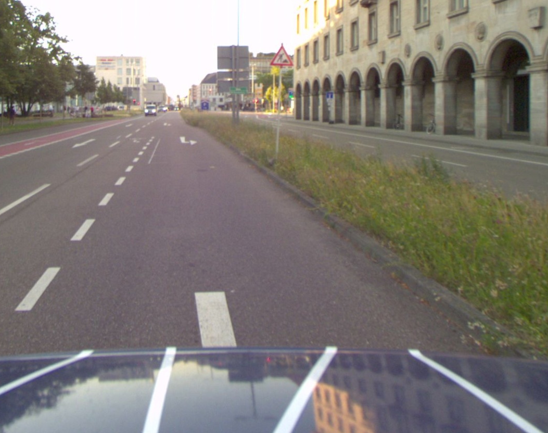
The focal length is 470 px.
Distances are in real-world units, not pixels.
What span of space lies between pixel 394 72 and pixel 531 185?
23977 millimetres

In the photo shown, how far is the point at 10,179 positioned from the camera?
1037 cm

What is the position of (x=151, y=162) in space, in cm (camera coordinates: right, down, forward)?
(-365, -152, 1351)

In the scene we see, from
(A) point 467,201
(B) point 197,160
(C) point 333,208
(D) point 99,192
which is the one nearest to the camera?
(C) point 333,208

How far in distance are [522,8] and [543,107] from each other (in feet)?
14.4

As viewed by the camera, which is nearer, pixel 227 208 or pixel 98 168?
pixel 227 208

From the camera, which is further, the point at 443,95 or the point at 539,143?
the point at 443,95

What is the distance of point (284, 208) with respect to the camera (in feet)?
25.7

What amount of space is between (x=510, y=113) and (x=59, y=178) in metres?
25.3

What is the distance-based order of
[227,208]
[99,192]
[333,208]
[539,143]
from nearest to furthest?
[333,208] < [227,208] < [99,192] < [539,143]

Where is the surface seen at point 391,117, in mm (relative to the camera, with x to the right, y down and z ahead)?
(7834, -7101, 35093)

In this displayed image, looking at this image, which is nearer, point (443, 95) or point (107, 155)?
point (107, 155)

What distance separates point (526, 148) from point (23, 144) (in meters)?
21.4

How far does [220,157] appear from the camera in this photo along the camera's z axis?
14.7 m

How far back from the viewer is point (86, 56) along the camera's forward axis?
58047 millimetres

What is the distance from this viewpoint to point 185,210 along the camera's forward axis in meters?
7.61

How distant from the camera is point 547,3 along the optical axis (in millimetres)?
20144

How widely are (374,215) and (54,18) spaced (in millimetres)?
59719

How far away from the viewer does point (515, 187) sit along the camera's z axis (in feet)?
38.3

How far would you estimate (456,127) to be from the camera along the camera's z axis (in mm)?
28276

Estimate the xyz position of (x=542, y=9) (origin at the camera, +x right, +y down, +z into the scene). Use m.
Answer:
(10.33, -8.29, 20.15)

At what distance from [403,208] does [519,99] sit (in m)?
24.3

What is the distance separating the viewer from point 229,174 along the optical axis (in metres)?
11.3
